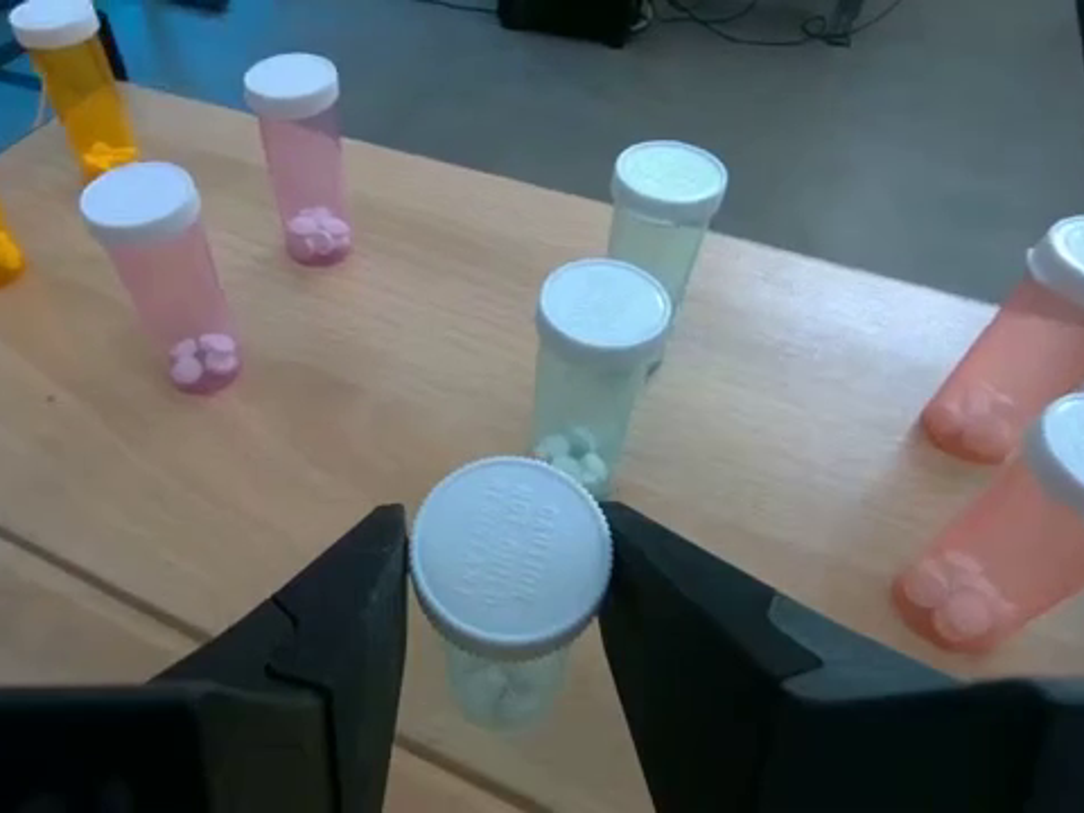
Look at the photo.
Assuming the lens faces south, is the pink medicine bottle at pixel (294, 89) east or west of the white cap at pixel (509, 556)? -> East
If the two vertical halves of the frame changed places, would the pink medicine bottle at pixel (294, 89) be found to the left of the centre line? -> No
